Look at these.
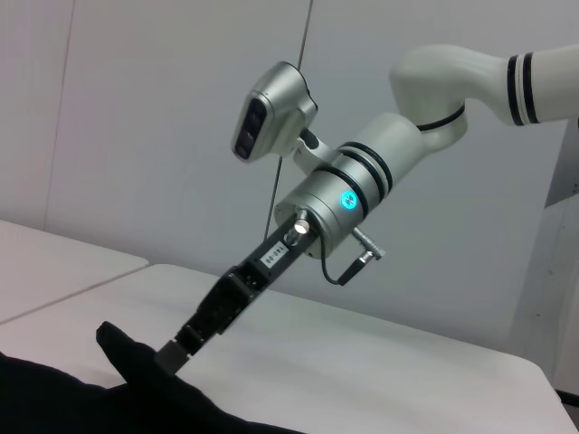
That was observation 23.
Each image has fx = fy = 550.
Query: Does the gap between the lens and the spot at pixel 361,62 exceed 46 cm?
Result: Yep.
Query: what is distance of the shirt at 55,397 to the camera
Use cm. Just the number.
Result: 43.8
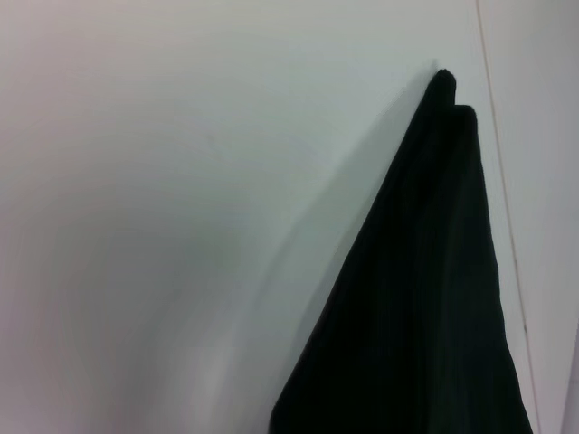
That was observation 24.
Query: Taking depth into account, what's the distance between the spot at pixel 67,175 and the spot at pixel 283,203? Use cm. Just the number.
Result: 8.3
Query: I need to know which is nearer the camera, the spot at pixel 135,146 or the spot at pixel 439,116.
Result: spot at pixel 135,146
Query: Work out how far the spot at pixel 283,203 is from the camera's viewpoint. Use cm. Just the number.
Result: 18.5
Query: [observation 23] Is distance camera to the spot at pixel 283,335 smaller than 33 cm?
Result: Nope.
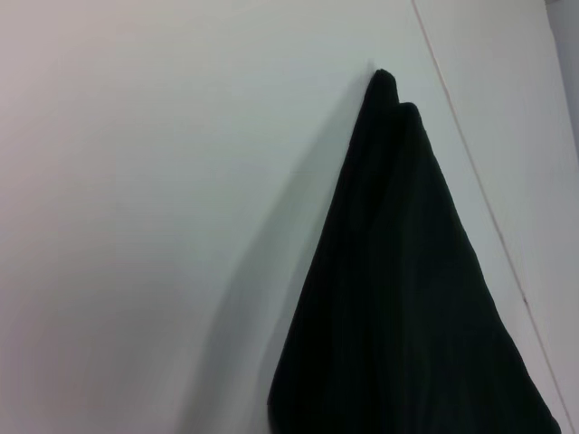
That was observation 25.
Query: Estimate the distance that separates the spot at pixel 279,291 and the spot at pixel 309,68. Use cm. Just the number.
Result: 10.0
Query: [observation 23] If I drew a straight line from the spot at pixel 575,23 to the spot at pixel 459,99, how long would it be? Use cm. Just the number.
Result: 36.2
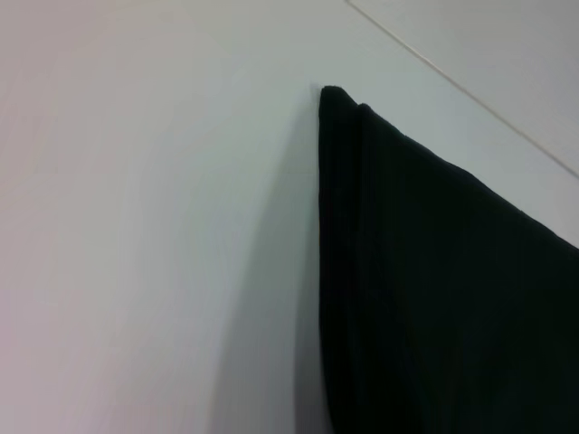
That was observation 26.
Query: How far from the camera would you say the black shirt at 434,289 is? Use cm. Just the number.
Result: 29.5
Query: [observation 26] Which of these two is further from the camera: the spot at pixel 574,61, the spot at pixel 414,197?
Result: spot at pixel 574,61
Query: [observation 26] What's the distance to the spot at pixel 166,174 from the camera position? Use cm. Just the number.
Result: 22.1
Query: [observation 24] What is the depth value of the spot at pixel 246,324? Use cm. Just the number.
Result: 17.1
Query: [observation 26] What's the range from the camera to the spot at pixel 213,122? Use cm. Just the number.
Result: 24.9
